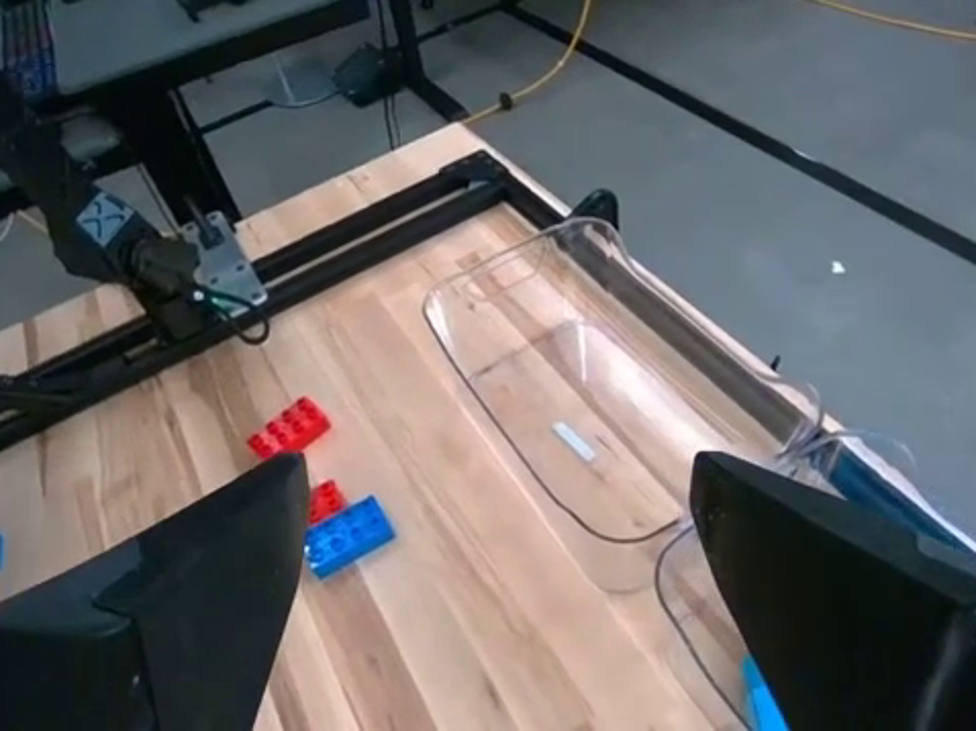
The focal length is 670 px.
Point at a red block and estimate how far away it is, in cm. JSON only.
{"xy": [299, 425], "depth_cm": 57.2}
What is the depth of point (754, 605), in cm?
8.9
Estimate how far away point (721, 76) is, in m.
2.481
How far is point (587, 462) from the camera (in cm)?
51.7
